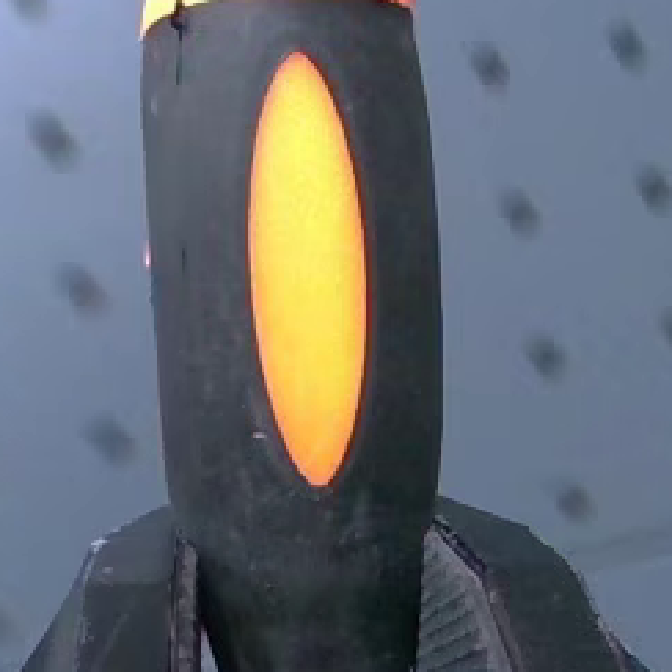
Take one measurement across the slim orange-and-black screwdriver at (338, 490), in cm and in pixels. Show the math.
Real size ~ 2.2 cm
Edge pixels: (173, 501), (437, 485)
Size in the image = sqrt((437 - 173)**2 + (501 - 485)**2) = 264 px
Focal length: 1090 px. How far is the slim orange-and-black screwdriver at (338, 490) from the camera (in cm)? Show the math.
Distance from the camera = focal length * real size / size in the image = 1090 * 2.2 / 264 = 9.1 cm
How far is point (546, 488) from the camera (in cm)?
20.2
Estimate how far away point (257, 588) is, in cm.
8.9
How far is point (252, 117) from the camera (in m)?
0.085
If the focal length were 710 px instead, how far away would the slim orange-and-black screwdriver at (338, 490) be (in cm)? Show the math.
Distance from the camera = focal length * real size / size in the image = 710 * 2.2 / 264 = 5.9 cm
